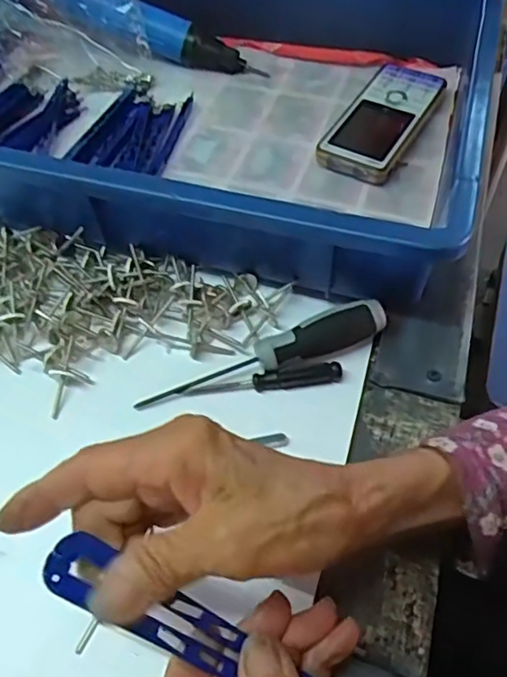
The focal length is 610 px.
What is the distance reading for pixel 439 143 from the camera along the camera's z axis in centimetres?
44.3

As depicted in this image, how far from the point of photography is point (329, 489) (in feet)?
0.740

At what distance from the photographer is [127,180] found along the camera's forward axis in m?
0.337

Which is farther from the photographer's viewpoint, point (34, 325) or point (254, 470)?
point (34, 325)

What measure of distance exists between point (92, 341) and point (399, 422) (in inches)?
7.28

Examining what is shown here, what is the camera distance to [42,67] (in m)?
0.516

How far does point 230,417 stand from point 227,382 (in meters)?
0.022

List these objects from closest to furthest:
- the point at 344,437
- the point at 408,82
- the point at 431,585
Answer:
the point at 431,585, the point at 344,437, the point at 408,82

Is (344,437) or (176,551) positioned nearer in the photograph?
(176,551)

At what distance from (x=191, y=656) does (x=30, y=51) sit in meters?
0.487

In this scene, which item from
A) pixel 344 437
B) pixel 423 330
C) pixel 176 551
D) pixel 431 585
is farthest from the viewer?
pixel 423 330

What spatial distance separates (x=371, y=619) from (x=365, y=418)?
0.101 meters

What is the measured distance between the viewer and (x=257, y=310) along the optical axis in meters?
0.373

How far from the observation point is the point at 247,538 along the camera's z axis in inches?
8.15

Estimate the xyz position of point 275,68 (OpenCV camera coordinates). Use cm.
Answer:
(1.9, -23.8, 52.6)

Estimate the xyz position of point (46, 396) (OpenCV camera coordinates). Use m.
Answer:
(-0.118, 0.033, 0.349)

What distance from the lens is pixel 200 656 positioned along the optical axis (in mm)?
227

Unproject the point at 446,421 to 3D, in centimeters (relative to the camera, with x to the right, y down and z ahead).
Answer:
(10.6, 4.5, 33.1)

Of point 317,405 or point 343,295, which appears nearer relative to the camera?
point 317,405

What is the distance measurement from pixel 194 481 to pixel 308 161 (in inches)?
11.85

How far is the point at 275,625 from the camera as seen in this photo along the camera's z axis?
23.7 cm

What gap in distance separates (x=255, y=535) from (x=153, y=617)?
0.178 feet

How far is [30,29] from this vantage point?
0.510 metres
